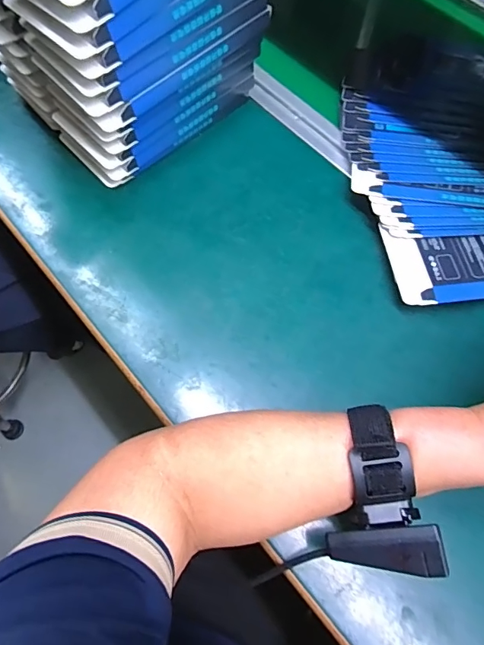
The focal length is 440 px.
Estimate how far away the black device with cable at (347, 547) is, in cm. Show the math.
Edge pixels: (251, 581), (449, 572)
Actual span ~ 13.0 cm
Span in the image = sqrt((449 - 251)**2 + (581 - 572)**2) = 198 px
Distance = focal length * actual span / span in the image = 440 * 13.0 / 198 = 28.9 cm
